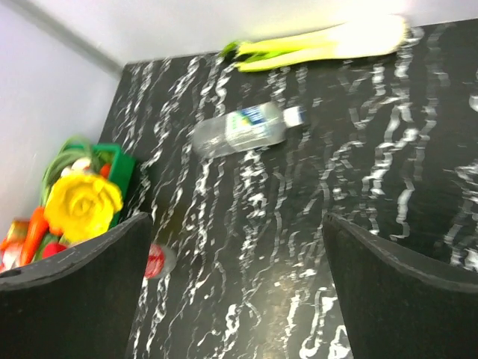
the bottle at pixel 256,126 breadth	6.7 cm
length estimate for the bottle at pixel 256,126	20.4 cm
